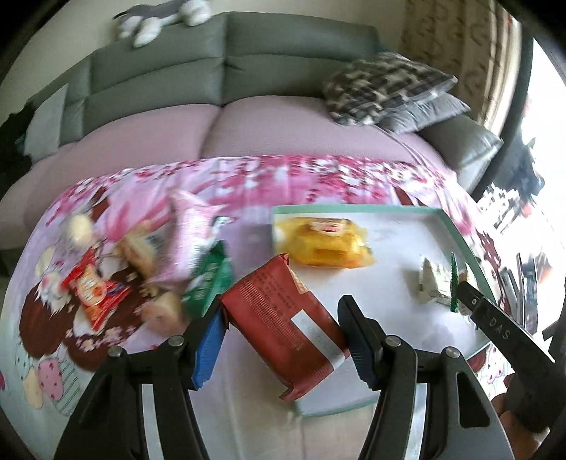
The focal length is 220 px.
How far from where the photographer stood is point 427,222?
30.5 centimetres

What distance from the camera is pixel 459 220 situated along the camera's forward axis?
1.068 feet

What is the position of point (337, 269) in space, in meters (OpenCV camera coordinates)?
(0.063, 0.030, 0.243)

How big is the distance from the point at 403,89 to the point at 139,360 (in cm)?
70.7

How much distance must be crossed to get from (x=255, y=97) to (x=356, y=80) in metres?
0.421

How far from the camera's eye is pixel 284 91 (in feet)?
2.500

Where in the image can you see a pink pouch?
(191, 226)

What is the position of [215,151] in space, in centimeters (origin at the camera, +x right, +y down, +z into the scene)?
(-15.3, -21.2, 45.2)

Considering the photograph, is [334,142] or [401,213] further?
[334,142]

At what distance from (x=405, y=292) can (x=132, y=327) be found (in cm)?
31.5

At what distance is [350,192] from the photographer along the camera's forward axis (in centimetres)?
34.0

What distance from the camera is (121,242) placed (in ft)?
0.691

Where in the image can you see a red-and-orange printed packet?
(94, 288)

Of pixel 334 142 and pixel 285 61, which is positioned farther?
pixel 285 61

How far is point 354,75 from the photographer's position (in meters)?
0.493

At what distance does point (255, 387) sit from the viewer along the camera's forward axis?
0.530 feet

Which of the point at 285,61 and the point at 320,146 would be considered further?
the point at 285,61

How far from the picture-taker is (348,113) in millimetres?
511

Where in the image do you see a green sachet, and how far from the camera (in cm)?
(209, 280), 18.5 cm

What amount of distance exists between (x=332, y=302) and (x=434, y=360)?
15.6 centimetres

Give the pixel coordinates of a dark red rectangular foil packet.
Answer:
(283, 318)
